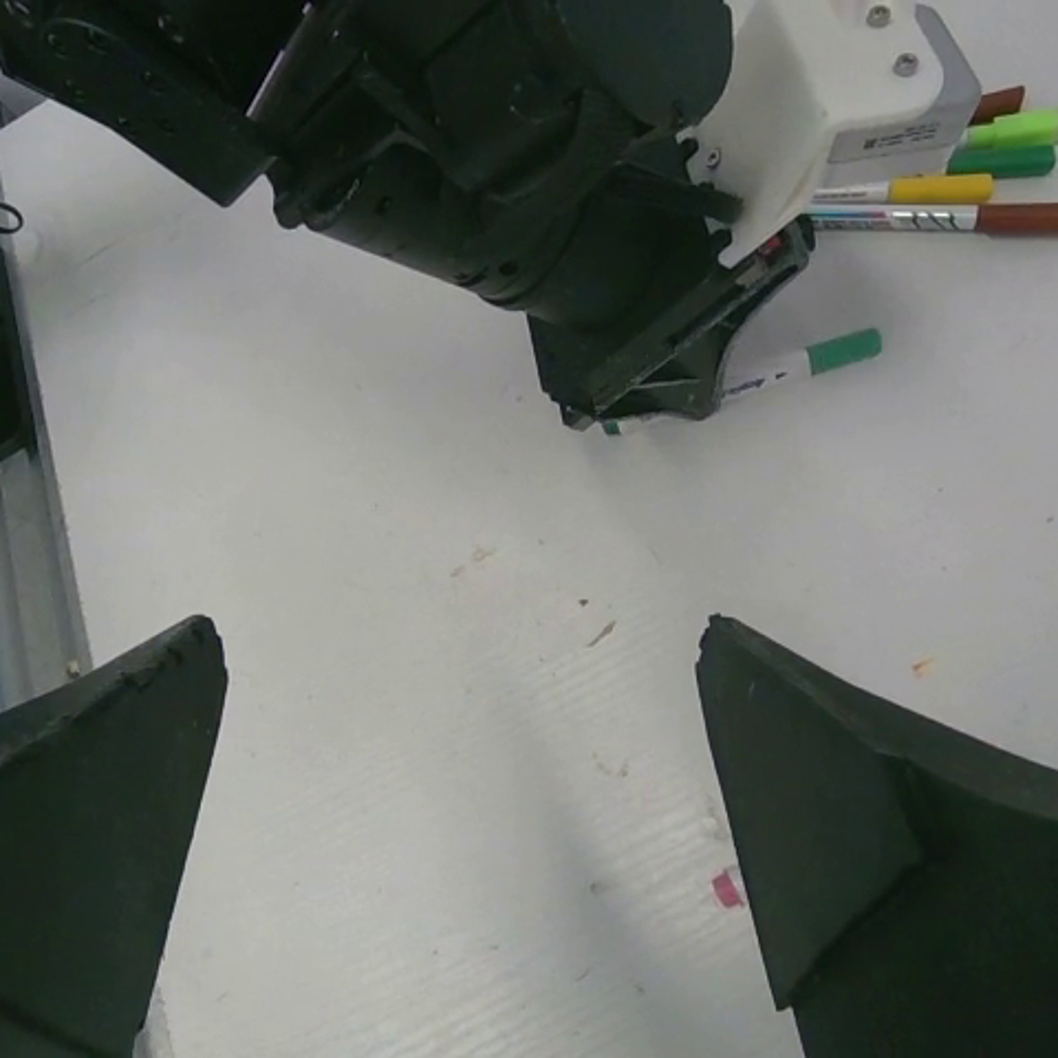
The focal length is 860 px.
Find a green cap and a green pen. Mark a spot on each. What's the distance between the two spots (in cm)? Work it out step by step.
Green cap: pixel (847, 351), depth ≈ 36.8 cm
Green pen: pixel (1048, 126), depth ≈ 37.4 cm
Offset in the image plane ≈ 13.6 cm
Depth offset = 37.4 − 36.8 = 0.6 cm
Straight-line distance = √(offset in the image plane² + depth offset²) = √(13.6² + 0.6²) = 13.6 cm
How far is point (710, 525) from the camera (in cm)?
36.1
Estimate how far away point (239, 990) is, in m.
0.344
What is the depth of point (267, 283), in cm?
50.7
